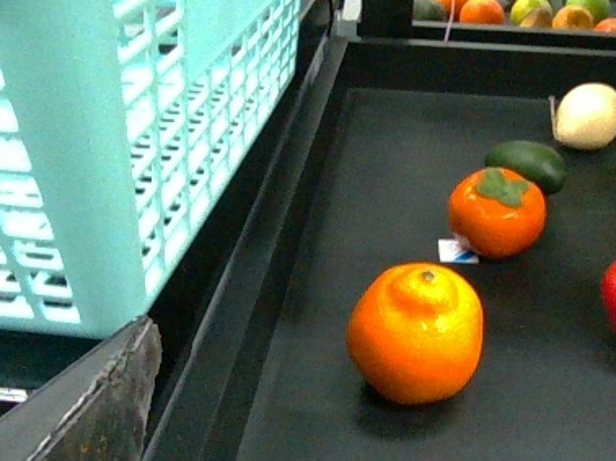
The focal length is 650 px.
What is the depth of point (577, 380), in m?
0.487
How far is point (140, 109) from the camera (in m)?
0.253
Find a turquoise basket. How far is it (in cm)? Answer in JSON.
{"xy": [51, 56], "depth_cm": 19.7}
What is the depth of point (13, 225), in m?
0.241
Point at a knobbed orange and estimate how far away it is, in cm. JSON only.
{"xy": [414, 331], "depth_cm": 42.3}
